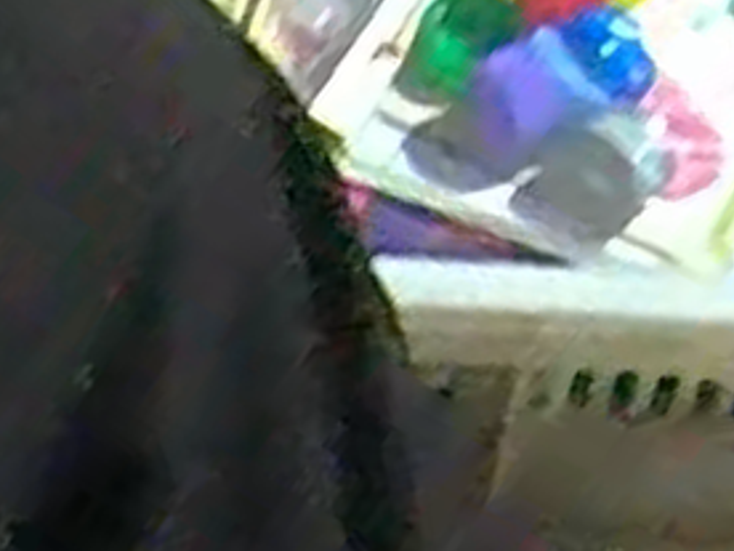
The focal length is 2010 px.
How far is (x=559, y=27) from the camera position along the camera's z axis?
613 mm

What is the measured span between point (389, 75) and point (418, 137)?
22 millimetres

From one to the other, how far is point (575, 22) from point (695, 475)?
14.3cm

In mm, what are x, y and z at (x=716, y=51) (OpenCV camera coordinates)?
(112, -72, 639)

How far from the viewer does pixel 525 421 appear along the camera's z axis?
23.67 inches

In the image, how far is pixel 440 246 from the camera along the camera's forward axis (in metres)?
0.581

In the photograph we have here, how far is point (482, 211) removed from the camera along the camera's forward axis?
0.610 m

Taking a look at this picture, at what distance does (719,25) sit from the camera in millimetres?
638

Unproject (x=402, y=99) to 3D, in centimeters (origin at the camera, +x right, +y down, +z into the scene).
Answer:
(1.1, -5.5, 62.5)

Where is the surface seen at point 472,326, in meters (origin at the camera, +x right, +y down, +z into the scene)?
(0.030, 0.014, 0.564)

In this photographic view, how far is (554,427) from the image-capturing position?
0.603m

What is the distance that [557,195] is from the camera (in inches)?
23.66

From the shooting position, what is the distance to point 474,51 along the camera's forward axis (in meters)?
0.617

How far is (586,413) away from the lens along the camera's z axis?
598 mm

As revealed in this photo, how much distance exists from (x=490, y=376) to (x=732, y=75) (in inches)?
5.46
